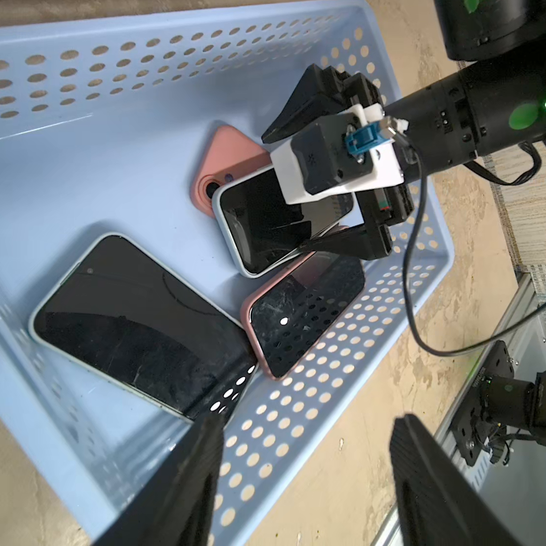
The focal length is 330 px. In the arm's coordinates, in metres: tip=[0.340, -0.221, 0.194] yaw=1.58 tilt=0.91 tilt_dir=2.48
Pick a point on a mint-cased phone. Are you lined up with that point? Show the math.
Mint-cased phone: pixel (140, 320)
Spot straight below the gripper: (160, 367)
Error right in the picture: about -0.015 m
Error up in the picture: about 0.028 m
Picture right, in the arm's axes = (cos(yaw), sin(yaw)) = (cos(1.58), sin(1.58)) = (-0.009, 1.000)
Picture up, in the arm's axes = (-sin(yaw), cos(yaw)) = (-1.000, -0.009)
Move = error right * picture right + error up * picture up = -0.015 * (-0.009, 1.000) + 0.028 * (-1.000, -0.009) = (-0.028, -0.015) m
Target = tip + move = (0.340, -0.221) + (-0.028, -0.015) = (0.312, -0.236) m
Distance to move = sqrt((-0.028)^2 + (-0.015)^2) = 0.032 m
Lined up (within 0.02 m)? 0.032 >= 0.02, so no
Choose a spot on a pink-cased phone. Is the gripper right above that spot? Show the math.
Pink-cased phone: pixel (302, 309)
Spot straight below the gripper: (160, 367)
Error right in the picture: about 0.109 m
Error up in the picture: about 0.036 m
Picture right, in the arm's axes = (cos(yaw), sin(yaw)) = (cos(1.58), sin(1.58)) = (-0.009, 1.000)
Picture up, in the arm's axes = (-sin(yaw), cos(yaw)) = (-1.000, -0.009)
Move = error right * picture right + error up * picture up = 0.109 * (-0.009, 1.000) + 0.036 * (-1.000, -0.009) = (-0.037, 0.109) m
Target = tip + move = (0.340, -0.221) + (-0.037, 0.109) = (0.303, -0.112) m
Distance to move = sqrt((-0.037)^2 + 0.109^2) = 0.115 m
Lined up (within 0.02 m)? 0.115 >= 0.02, so no
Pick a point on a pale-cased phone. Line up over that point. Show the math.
Pale-cased phone: pixel (263, 224)
Spot straight below the gripper: (160, 367)
Error right in the picture: about 0.066 m
Error up in the picture: about 0.098 m
Picture right, in the arm's axes = (cos(yaw), sin(yaw)) = (cos(1.58), sin(1.58)) = (-0.009, 1.000)
Picture up, in the arm's axes = (-sin(yaw), cos(yaw)) = (-1.000, -0.009)
Move = error right * picture right + error up * picture up = 0.066 * (-0.009, 1.000) + 0.098 * (-1.000, -0.009) = (-0.099, 0.065) m
Target = tip + move = (0.340, -0.221) + (-0.099, 0.065) = (0.241, -0.156) m
Distance to move = sqrt((-0.099)^2 + 0.065^2) = 0.118 m
Lined up before the move (within 0.02 m)? 0.118 >= 0.02, so no
